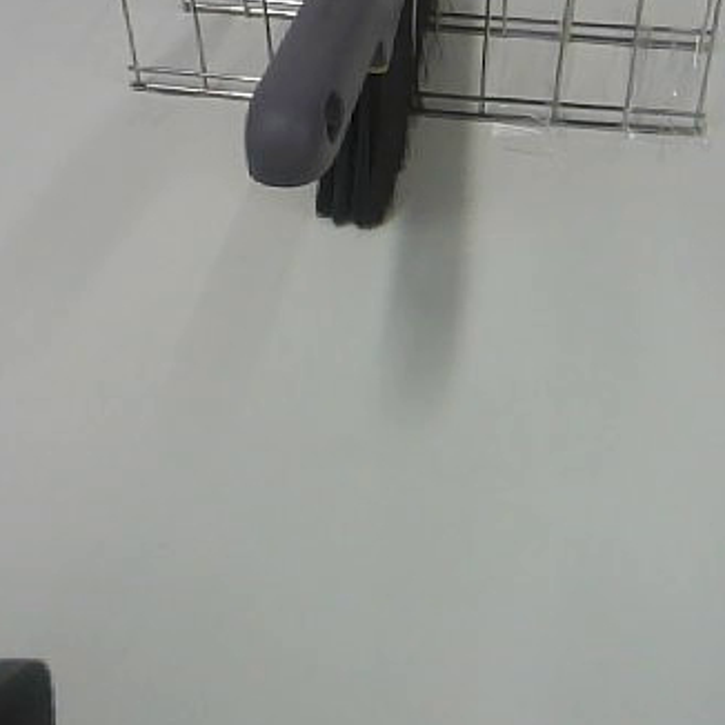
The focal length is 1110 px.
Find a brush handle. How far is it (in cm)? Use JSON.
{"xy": [345, 25], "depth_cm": 38.7}
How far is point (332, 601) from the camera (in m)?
0.399
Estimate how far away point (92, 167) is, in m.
0.552
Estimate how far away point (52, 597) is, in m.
0.400
